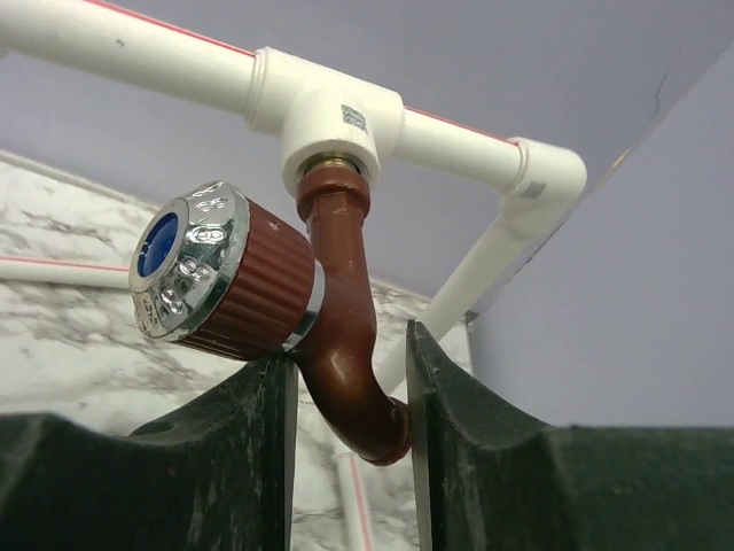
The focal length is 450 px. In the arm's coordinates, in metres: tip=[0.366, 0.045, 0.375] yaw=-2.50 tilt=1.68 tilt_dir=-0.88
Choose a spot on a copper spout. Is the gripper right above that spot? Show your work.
Copper spout: pixel (333, 356)
Where the gripper would land: (353, 337)
Error right in the image: about -0.011 m
Error up in the image: about -0.021 m
Image right, in the arm's axes = (cos(yaw), sin(yaw)) = (cos(-2.50), sin(-2.50)) = (-0.801, -0.598)
Image up, in the arm's axes = (-sin(yaw), cos(yaw)) = (0.598, -0.801)
Move = error right * image right + error up * image up = -0.011 * (-0.801, -0.598) + (-0.021) * (0.598, -0.801) = (-0.004, 0.023) m
New position = tip + move = (0.366, 0.045) + (-0.004, 0.023) = (0.362, 0.068) m
Distance to move = sqrt((-0.004)^2 + 0.023^2) = 0.023 m
Lined up (within 0.02 m)? 0.023 >= 0.02, so no
